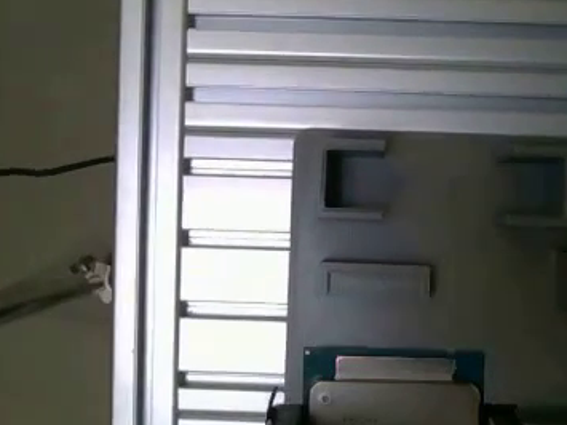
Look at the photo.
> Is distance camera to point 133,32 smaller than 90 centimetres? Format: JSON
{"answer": true}
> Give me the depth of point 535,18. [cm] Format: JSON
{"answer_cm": 33.6}
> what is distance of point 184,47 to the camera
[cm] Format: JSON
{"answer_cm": 35.8}
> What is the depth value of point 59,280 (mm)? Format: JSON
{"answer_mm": 1198}
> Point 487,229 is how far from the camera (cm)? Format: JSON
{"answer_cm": 33.3}
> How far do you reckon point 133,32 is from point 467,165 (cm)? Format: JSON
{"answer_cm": 19.6}
